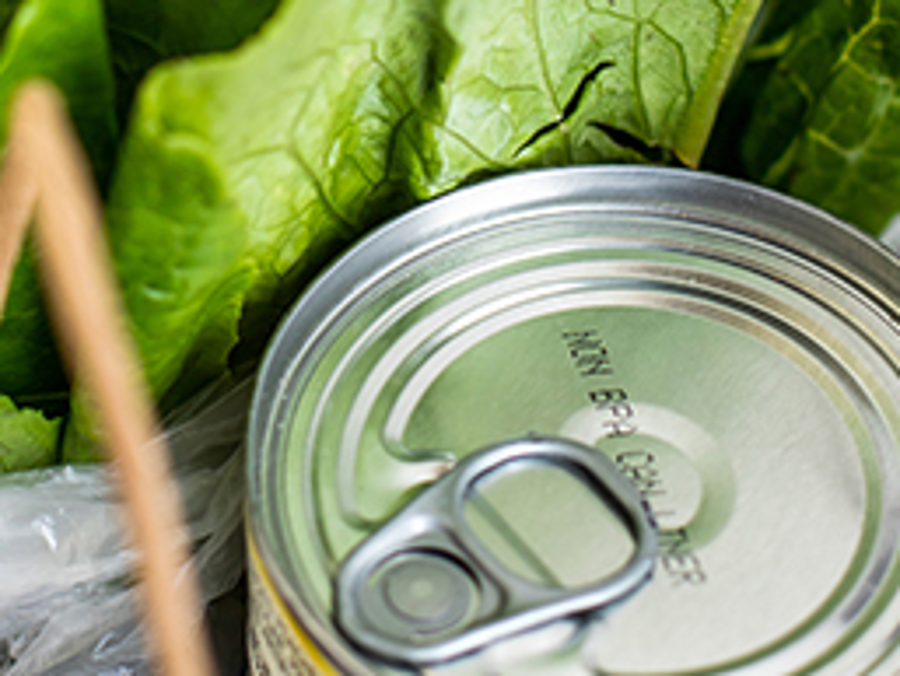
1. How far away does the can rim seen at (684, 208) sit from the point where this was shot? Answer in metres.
0.280 m.
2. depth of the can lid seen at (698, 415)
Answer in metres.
0.263 m.
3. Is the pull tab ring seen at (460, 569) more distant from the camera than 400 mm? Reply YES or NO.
NO.
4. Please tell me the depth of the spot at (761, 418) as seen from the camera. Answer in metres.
0.263 m.
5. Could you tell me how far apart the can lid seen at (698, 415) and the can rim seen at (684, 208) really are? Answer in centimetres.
2.7 cm.
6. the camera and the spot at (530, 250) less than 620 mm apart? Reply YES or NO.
YES.
